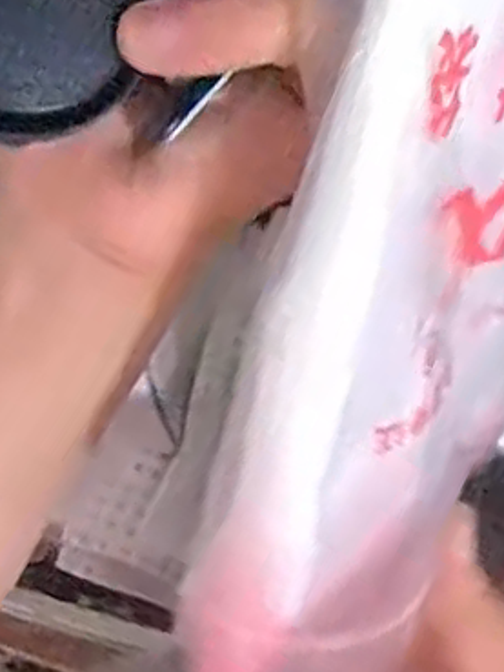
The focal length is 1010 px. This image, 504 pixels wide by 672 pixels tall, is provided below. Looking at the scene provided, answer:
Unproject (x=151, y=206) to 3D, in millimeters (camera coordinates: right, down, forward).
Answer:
(-21, -27, 216)

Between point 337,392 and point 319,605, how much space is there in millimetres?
60

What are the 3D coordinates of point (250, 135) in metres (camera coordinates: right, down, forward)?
(0.000, -0.042, 0.210)

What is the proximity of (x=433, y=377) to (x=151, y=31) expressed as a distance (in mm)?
91

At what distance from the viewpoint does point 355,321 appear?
190 millimetres

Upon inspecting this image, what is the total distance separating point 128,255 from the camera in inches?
9.01

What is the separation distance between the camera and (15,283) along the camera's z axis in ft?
0.800

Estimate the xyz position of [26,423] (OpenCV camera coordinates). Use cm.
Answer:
(-5.7, 2.2, 27.5)

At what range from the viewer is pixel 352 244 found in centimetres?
18.4

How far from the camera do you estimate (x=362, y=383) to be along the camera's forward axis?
0.196m

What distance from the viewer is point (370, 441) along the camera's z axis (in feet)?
0.657

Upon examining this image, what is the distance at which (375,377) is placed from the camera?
196mm

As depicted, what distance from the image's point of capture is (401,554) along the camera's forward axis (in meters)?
0.262

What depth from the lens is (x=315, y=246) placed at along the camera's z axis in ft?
0.613

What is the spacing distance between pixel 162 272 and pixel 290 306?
0.045 m
